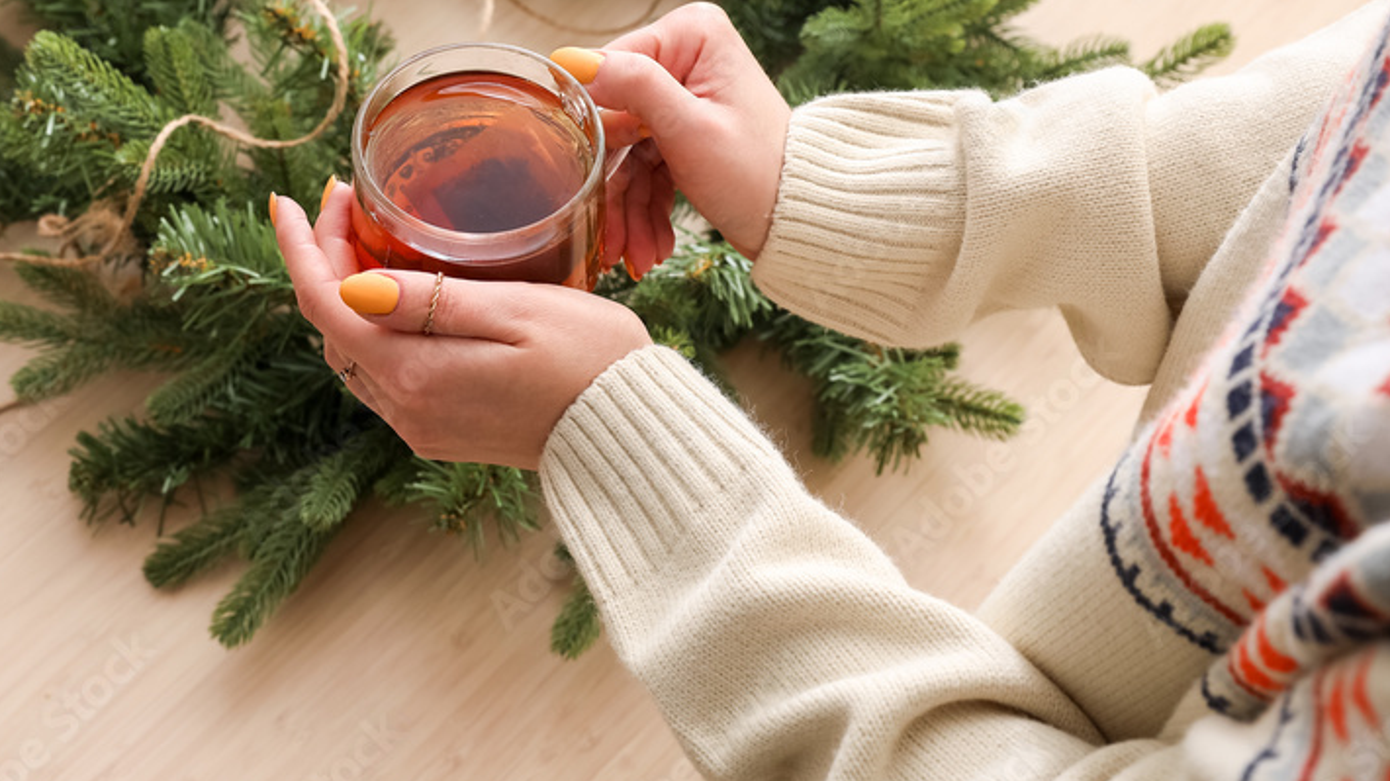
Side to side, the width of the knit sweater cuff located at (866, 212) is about 8cm.
